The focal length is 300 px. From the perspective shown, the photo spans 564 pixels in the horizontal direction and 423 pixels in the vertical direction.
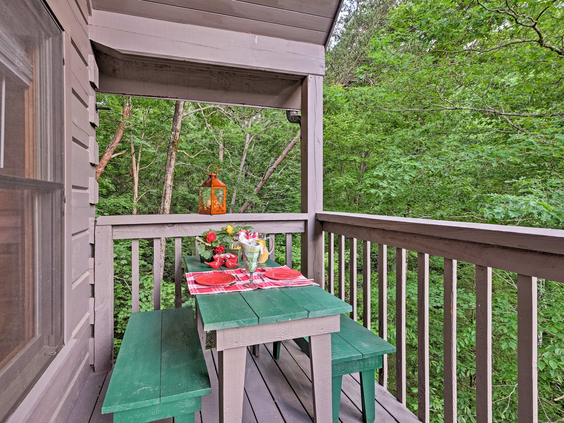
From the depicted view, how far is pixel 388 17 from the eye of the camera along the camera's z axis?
5.74 meters

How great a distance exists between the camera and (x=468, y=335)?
3.91m

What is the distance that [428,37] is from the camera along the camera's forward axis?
16.5 feet

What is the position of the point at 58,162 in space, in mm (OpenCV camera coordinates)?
(-913, -200, 1200)

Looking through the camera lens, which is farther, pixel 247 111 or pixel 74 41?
pixel 247 111

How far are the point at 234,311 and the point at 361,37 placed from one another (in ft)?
27.3

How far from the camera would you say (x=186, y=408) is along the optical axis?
1.05 meters

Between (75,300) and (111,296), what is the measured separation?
41cm

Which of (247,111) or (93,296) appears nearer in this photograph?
(93,296)

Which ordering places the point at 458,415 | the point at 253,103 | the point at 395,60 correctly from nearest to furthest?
1. the point at 253,103
2. the point at 458,415
3. the point at 395,60

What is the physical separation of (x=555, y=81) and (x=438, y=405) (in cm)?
405

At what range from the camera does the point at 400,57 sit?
16.7ft

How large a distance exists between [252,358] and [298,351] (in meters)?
0.31

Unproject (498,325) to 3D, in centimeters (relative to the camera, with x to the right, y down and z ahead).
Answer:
(250, 133, 361)

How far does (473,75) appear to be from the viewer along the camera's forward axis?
14.9ft

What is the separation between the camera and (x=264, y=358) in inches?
76.0

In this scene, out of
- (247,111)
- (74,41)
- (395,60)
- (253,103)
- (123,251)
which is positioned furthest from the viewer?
(247,111)

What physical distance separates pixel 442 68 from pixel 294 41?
148 inches

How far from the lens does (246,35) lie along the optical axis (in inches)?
84.9

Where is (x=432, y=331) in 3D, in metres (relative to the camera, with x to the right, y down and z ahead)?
(2.46, 1.97, 5.06)

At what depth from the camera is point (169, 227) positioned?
1974 mm

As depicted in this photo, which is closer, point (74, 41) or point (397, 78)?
point (74, 41)

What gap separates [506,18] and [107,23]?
194 inches
